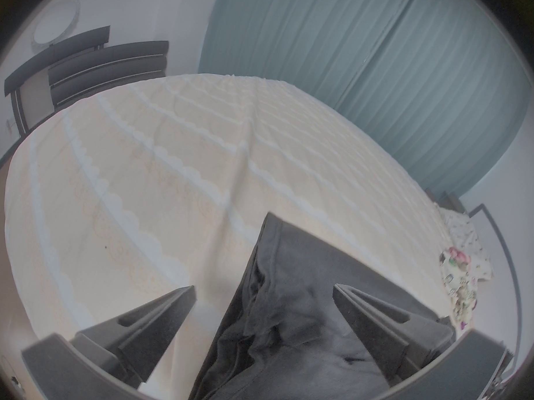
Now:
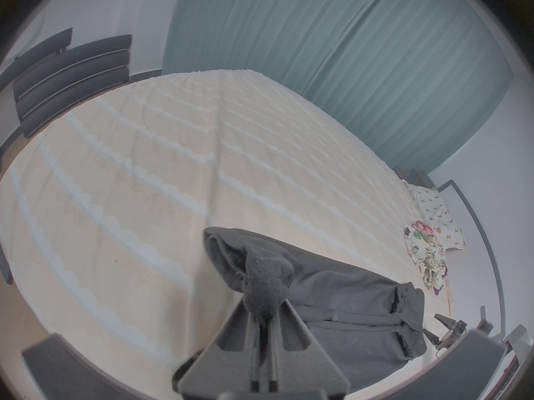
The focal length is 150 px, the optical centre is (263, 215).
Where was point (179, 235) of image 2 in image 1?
[192, 227]
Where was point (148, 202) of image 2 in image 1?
[162, 184]
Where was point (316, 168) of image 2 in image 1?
[355, 177]
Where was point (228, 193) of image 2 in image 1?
[260, 187]
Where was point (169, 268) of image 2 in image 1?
[169, 269]
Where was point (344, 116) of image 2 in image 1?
[376, 133]
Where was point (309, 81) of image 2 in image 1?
[341, 95]
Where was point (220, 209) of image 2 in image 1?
[248, 204]
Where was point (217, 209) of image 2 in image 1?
[242, 203]
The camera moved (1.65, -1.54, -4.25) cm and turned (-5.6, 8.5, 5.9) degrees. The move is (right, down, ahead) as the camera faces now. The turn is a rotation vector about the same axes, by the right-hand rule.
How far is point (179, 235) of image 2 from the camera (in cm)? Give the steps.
Same point in image 1: (192, 227)
Lens distortion: too large to triangulate
Depth by eye: about 15.1 cm
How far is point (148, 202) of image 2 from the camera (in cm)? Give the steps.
Same point in image 1: (162, 184)
Lens distortion: too large to triangulate
Depth by eye: about 15.1 cm
